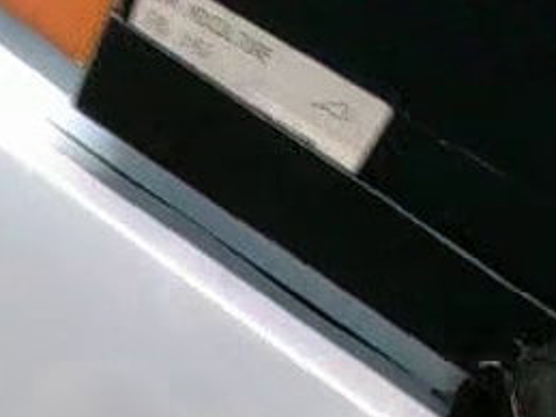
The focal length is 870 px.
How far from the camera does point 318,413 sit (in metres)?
0.261

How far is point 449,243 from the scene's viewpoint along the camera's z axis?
0.219 metres

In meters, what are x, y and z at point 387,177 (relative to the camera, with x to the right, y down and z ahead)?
(0.026, -0.007, 0.218)

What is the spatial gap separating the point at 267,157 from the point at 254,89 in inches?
0.70

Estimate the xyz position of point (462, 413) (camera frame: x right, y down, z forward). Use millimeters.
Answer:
(57, 64, 272)

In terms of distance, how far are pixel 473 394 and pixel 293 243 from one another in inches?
3.02

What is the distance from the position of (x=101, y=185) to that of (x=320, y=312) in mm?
79

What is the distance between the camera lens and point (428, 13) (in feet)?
0.651

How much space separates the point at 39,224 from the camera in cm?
27.0

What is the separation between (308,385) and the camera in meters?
0.259

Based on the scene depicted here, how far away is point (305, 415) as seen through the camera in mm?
263

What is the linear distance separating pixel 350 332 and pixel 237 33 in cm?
10.2

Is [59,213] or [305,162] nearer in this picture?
[305,162]

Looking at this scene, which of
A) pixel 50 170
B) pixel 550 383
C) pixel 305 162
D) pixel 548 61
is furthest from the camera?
pixel 50 170

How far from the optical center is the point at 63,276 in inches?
10.81

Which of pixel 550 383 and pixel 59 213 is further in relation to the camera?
pixel 59 213

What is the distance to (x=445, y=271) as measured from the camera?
0.223 meters

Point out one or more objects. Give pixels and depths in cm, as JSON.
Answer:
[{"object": "black binder", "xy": [511, 89], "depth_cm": 19.9}]
